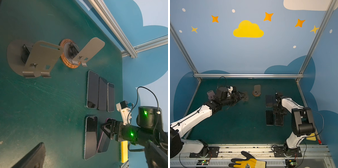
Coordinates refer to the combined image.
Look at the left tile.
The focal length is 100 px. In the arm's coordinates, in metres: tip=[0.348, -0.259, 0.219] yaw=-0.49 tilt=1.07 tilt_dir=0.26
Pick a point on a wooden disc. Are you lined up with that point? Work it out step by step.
Wooden disc: pixel (65, 61)
Where the gripper would land if it went straight down: (18, 125)
Error right in the image ≈ 0.104 m
Error up in the image ≈ 0.171 m
Image right, in the arm's axes = (cos(yaw), sin(yaw)) = (cos(-0.49), sin(-0.49)) = (0.882, -0.471)
Image up, in the arm's axes = (-sin(yaw), cos(yaw)) = (0.471, 0.882)
Move = error right * image right + error up * image up = 0.104 * (0.882, -0.471) + 0.171 * (0.471, 0.882) = (0.172, 0.102) m
Target = tip + move = (0.348, -0.259) + (0.172, 0.102) = (0.520, -0.157) m
Distance to move = sqrt(0.172^2 + 0.102^2) = 0.200 m
Lined up (within 0.02 m)? 0.200 >= 0.02, so no
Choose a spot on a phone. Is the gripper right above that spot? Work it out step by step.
Phone: pixel (103, 142)
Where the gripper would land if it went straight down: (18, 125)
Error right in the image ≈ 0.322 m
Error up in the image ≈ -0.108 m
Image right, in the arm's axes = (cos(yaw), sin(yaw)) = (cos(-0.49), sin(-0.49)) = (0.882, -0.471)
Image up, in the arm's axes = (-sin(yaw), cos(yaw)) = (0.471, 0.882)
Move = error right * image right + error up * image up = 0.322 * (0.882, -0.471) + (-0.108) * (0.471, 0.882) = (0.233, -0.247) m
Target = tip + move = (0.348, -0.259) + (0.233, -0.247) = (0.581, -0.506) m
Distance to move = sqrt(0.233^2 + (-0.247)^2) = 0.340 m
Lined up (within 0.02 m)? 0.340 >= 0.02, so no
